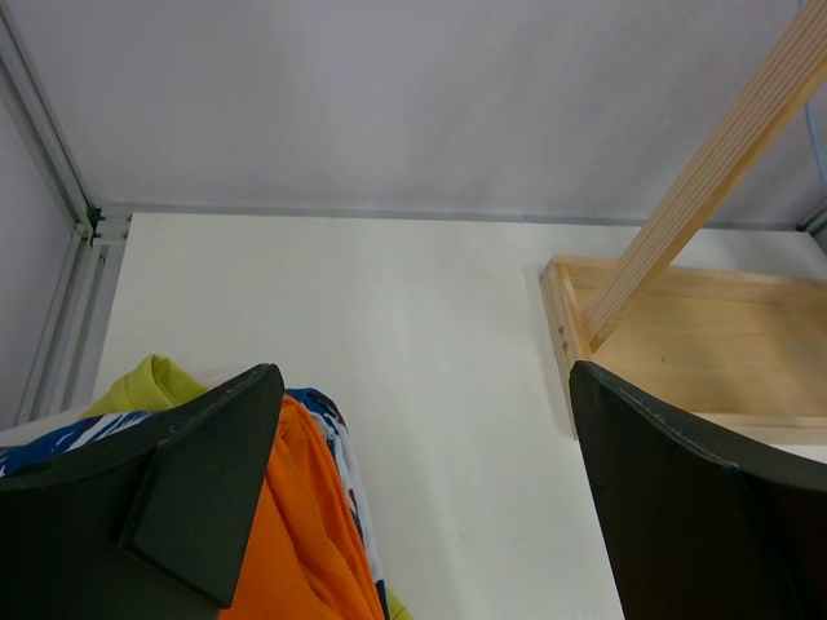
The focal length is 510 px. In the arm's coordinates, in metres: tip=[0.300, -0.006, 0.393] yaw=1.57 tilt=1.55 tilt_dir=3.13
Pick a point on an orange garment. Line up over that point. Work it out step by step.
Orange garment: at (305, 568)
Going straight down, the gripper lands at: (365, 552)
Error right in the image ≈ -0.031 m
Error up in the image ≈ -0.028 m
Image right, in the arm's axes = (cos(yaw), sin(yaw)) = (cos(1.57), sin(1.57)) = (0.001, 1.000)
Image up, in the arm's axes = (-sin(yaw), cos(yaw)) = (-1.000, 0.001)
Move = error right × image right + error up × image up = -0.031 × (0.001, 1.000) + (-0.028) × (-1.000, 0.001) = (0.028, -0.031) m
New position = tip + move = (0.300, -0.006) + (0.028, -0.031) = (0.328, -0.037) m
Length of the move = √(0.028² + (-0.031)²) = 0.042 m
Already lined up (within 0.02 m)? 0.042 ≥ 0.02, so no
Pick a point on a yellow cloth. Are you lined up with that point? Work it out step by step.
Yellow cloth: at (157, 386)
Going straight down, the gripper lands at: (365, 552)
Error right in the image ≈ -0.151 m
Error up in the image ≈ 0.098 m
Image right, in the arm's axes = (cos(yaw), sin(yaw)) = (cos(1.57), sin(1.57)) = (0.001, 1.000)
Image up, in the arm's axes = (-sin(yaw), cos(yaw)) = (-1.000, 0.001)
Move = error right × image right + error up × image up = -0.151 × (0.001, 1.000) + 0.098 × (-1.000, 0.001) = (-0.098, -0.151) m
New position = tip + move = (0.300, -0.006) + (-0.098, -0.151) = (0.202, -0.157) m
Length of the move = √((-0.098)² + (-0.151)²) = 0.180 m
Lined up (within 0.02 m)? 0.180 ≥ 0.02, so no
